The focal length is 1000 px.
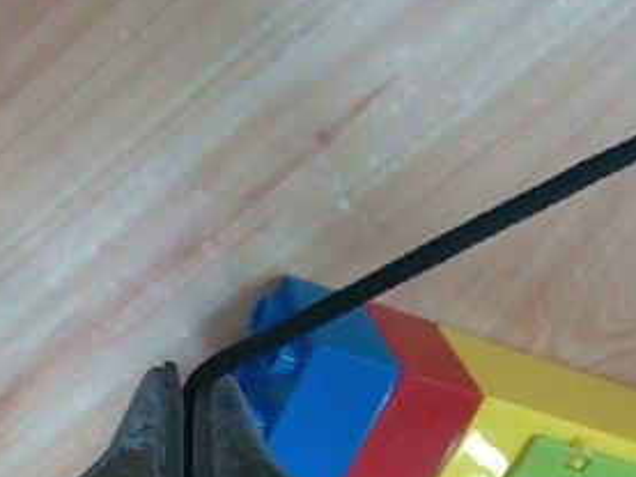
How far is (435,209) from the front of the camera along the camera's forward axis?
22.1 centimetres

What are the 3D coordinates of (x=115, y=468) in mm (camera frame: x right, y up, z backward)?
(-21, -24, -100)

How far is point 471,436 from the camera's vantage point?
0.208 meters

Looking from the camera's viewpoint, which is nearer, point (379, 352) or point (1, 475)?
point (379, 352)

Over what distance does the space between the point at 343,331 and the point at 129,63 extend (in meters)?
0.068

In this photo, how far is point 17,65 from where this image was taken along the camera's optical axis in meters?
0.187

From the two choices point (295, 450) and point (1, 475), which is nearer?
point (295, 450)

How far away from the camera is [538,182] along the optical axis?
22.4 centimetres

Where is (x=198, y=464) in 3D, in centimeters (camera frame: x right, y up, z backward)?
(-1.3, -2.4, -10.4)

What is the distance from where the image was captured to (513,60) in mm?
211

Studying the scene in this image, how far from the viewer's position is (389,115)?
0.209 meters

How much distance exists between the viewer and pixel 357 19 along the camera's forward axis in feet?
0.654

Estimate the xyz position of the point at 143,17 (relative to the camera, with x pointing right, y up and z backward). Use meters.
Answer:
(-0.034, 0.042, -0.189)

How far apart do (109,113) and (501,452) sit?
0.107 m

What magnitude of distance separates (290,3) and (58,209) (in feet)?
0.204

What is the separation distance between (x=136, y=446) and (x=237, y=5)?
110 millimetres

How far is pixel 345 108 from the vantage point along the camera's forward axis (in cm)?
20.7

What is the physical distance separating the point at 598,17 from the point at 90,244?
0.375 feet

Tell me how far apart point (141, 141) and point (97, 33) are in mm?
23

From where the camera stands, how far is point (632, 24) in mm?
214
